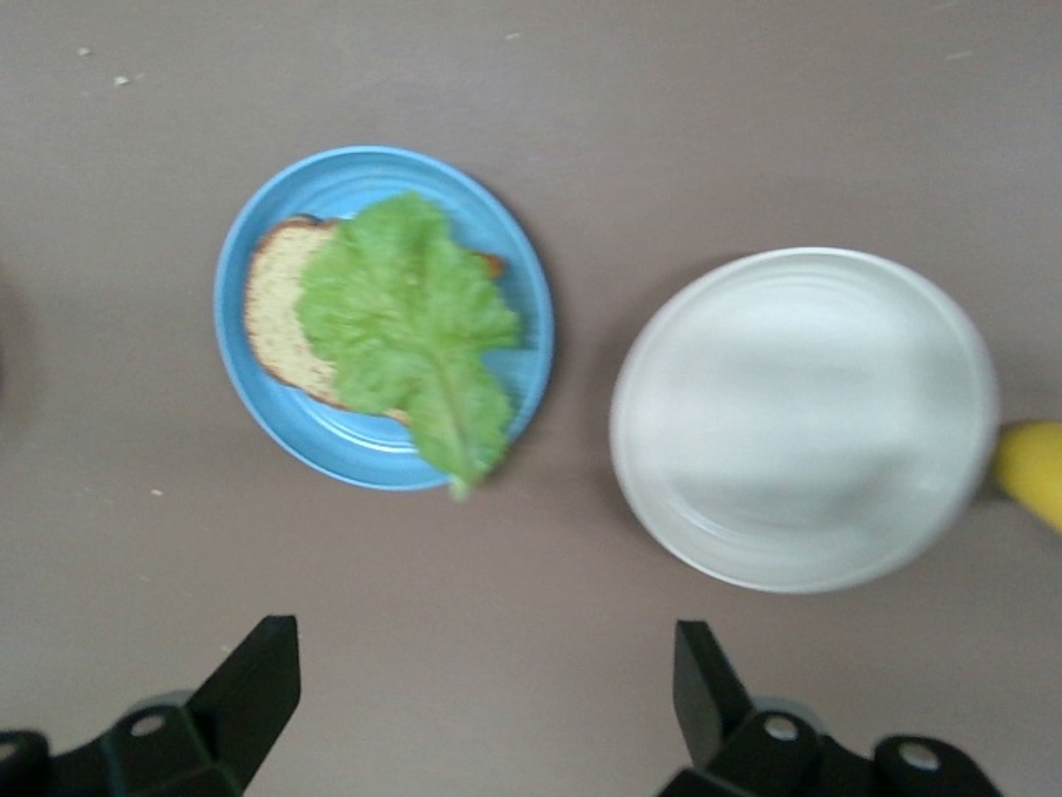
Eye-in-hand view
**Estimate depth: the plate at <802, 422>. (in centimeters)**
It's about 36.9 centimeters away.

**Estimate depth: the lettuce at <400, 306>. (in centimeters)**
It's about 35.4 centimeters away.

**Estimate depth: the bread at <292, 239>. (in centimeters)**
It's about 36.0 centimeters away.

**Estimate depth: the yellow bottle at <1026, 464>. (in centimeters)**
It's about 33.3 centimeters away.

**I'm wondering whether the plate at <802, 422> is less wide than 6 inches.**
Nope

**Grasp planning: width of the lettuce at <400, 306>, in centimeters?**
10.5 centimeters

